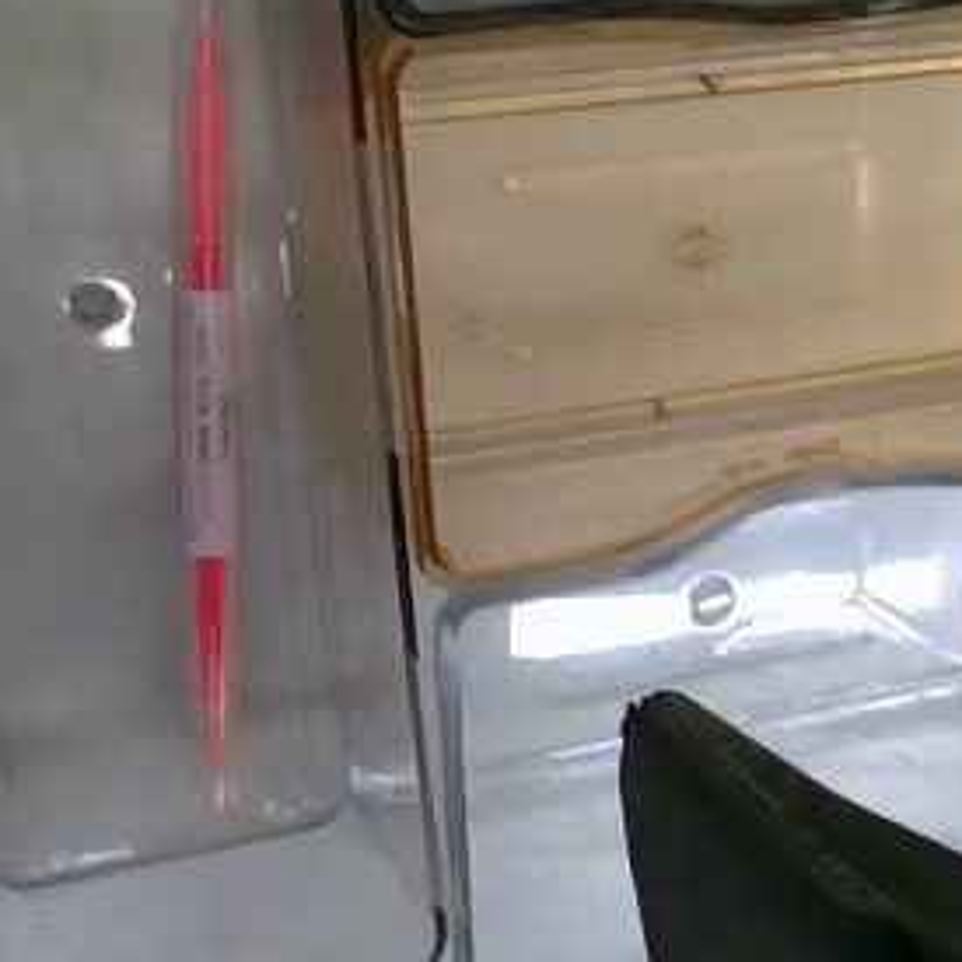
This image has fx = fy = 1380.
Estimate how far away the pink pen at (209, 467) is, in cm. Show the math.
True size ≈ 15.0 cm
Opposite edges: (200, 5), (216, 795)
Size in pixels = √((216 − 200)² + (795 − 5)²) = 790 px
Distance from the camera = focal length × true size / size in pixels = 1380 × 15.0 / 790 = 26.2 cm
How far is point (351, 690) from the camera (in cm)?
28.0
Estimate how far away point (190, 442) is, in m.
0.258
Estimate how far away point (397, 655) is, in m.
0.278
